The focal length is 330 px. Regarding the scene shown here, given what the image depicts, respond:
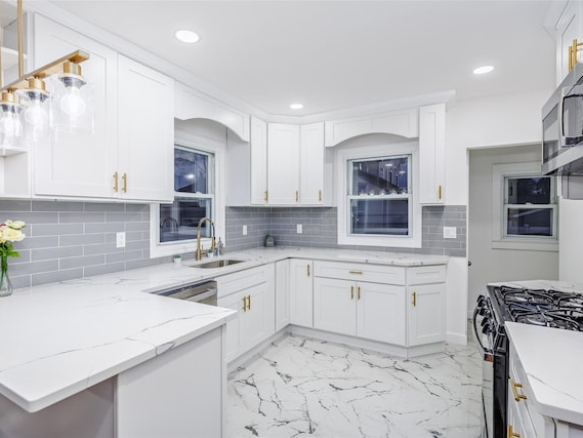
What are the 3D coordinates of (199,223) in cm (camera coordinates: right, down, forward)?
(-87, 4, 312)

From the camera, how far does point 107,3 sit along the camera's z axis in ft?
5.88

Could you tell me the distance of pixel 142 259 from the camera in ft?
8.69

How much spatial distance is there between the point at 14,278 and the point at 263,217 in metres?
2.72

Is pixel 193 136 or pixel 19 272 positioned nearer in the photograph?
pixel 19 272

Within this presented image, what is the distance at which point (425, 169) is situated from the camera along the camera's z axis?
10.9 ft

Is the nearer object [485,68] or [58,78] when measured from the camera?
[58,78]

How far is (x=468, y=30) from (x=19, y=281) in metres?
3.11

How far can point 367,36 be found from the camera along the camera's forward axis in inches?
85.0

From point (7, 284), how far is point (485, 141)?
3927 millimetres

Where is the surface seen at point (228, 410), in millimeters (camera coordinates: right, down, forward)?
(-426, 1302, 2240)

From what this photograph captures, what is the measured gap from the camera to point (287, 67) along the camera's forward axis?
2592mm

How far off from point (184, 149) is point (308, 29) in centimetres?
169

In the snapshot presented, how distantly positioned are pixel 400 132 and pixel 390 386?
7.67 feet

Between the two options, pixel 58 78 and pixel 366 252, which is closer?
pixel 58 78

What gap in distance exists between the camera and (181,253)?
299cm

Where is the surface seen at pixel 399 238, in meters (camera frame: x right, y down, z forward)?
(1.20, 0.22, 3.71)

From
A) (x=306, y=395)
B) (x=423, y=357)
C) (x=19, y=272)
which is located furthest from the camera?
(x=423, y=357)

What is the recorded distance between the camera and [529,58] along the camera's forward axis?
250 centimetres

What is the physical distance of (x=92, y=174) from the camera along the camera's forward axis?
199cm

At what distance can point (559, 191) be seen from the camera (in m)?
1.90

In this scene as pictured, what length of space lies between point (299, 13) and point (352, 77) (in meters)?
1.00

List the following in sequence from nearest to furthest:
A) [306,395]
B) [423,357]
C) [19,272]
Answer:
[19,272]
[306,395]
[423,357]
